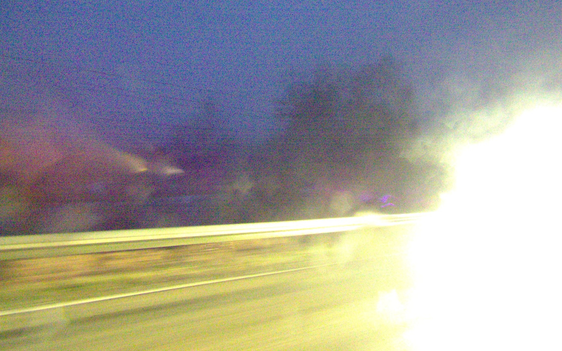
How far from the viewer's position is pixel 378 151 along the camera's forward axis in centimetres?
3617

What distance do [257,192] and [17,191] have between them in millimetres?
14324

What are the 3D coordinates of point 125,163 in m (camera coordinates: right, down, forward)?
(-11.06, -0.81, 22.44)

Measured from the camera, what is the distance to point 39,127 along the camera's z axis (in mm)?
18585

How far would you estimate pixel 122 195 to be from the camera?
26249 millimetres

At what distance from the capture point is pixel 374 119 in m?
30.7

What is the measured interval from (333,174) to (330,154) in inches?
83.3

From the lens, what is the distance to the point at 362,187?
125ft

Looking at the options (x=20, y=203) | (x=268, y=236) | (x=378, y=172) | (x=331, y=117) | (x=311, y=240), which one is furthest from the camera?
(x=378, y=172)

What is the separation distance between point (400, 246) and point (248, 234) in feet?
12.0

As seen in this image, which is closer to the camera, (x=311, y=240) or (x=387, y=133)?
(x=311, y=240)

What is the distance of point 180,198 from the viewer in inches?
1128

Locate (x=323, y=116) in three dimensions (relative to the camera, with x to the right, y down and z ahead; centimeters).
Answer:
(437, -585, 3228)

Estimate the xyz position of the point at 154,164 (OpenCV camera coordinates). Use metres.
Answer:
(-10.54, -0.89, 26.16)

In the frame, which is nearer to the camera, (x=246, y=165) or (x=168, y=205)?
(x=246, y=165)

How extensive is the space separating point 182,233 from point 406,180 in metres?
32.3

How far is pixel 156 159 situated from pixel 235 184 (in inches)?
277

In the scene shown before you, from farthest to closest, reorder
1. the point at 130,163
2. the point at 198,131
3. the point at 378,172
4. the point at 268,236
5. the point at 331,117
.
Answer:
the point at 378,172, the point at 331,117, the point at 198,131, the point at 130,163, the point at 268,236

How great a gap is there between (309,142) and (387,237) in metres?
28.0

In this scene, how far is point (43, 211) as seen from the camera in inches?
731

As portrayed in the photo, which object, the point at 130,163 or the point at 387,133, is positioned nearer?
the point at 130,163

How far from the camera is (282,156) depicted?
34.4 m

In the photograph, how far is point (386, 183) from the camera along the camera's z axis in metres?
35.7
